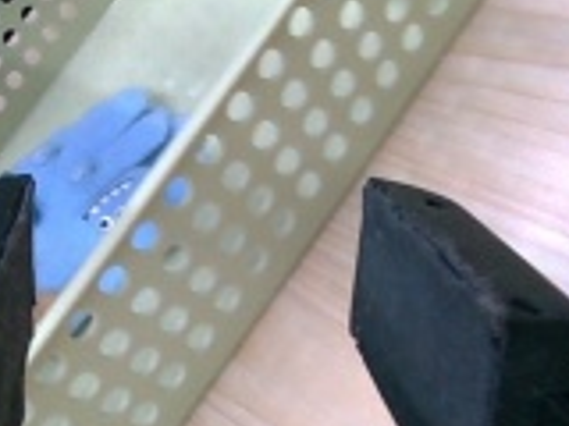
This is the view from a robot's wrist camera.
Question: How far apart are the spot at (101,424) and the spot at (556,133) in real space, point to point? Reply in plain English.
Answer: Somewhere around 0.162 m.

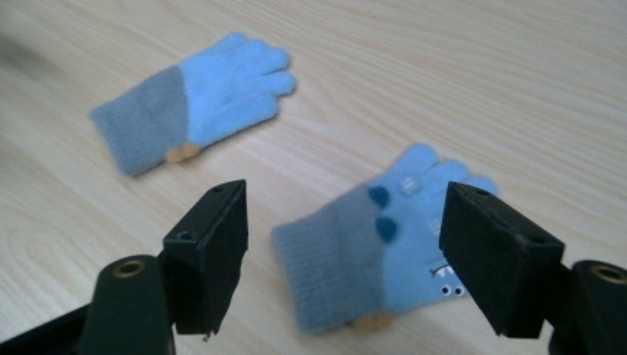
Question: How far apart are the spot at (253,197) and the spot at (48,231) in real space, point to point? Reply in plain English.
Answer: Somewhere around 0.120 m.

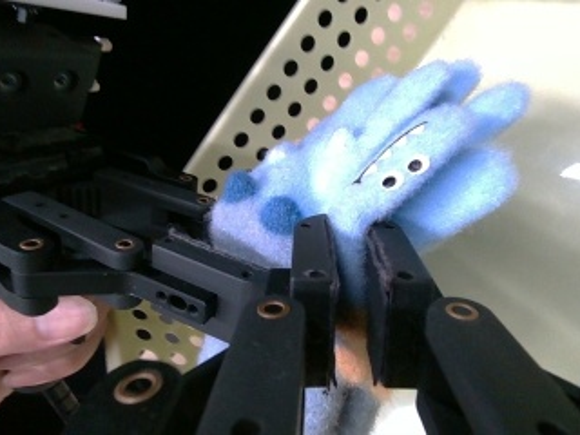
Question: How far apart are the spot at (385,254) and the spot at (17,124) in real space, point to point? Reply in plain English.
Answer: Somewhere around 0.142 m.

